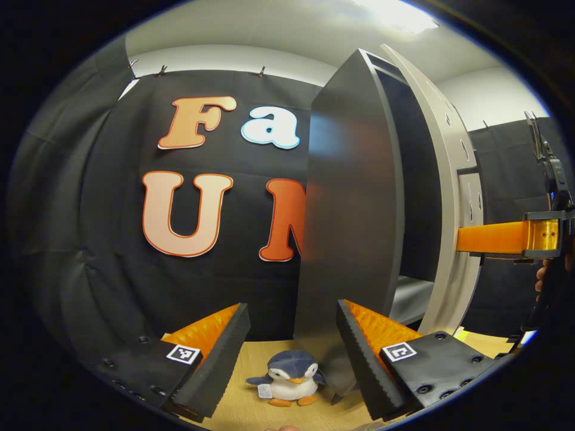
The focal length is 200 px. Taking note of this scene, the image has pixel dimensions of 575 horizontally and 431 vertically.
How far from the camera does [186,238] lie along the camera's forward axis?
1.705ft

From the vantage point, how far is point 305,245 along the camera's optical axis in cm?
46.5

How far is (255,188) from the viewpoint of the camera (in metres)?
0.587

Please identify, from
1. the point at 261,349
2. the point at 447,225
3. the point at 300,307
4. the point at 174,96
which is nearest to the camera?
the point at 447,225

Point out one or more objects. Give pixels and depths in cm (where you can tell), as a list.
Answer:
- pale cabinet door (450, 179): 22.1 cm
- small penguin plush (288, 380)
- wooden table (243, 413)

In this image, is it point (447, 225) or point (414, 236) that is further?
point (414, 236)

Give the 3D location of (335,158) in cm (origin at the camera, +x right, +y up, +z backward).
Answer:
(9.5, 12.9, -35.5)

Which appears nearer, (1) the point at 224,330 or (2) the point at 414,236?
(1) the point at 224,330

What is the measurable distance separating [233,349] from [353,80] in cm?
48.5

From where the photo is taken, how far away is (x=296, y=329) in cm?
44.6

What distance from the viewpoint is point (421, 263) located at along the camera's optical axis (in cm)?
45.6

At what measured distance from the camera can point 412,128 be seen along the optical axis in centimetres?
51.1

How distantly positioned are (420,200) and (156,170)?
86.5cm

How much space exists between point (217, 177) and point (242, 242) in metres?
0.242

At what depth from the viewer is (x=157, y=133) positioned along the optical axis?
1.717 ft

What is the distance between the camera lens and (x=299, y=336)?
412 mm

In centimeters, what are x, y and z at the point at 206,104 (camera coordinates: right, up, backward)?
(-32.2, 50.4, -59.2)

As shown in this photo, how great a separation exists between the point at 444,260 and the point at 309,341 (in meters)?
0.346
